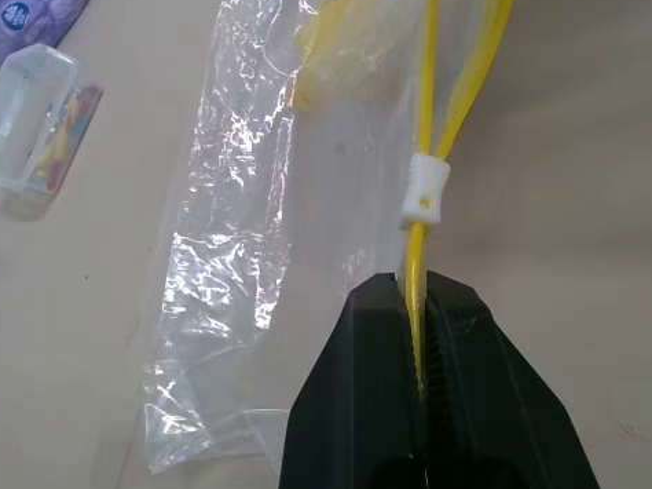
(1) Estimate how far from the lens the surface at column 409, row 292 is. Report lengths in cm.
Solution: I'd estimate 8.5 centimeters.
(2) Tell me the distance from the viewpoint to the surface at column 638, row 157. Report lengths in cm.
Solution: Roughly 10.8 centimeters.
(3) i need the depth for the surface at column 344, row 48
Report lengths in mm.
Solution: That's 184 millimeters.
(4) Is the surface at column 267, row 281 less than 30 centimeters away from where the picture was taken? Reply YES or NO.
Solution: YES
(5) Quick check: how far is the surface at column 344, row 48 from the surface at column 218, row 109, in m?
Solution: Approximately 0.063 meters.
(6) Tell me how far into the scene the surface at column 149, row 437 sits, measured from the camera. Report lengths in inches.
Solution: It's roughly 7.4 inches from the lens.
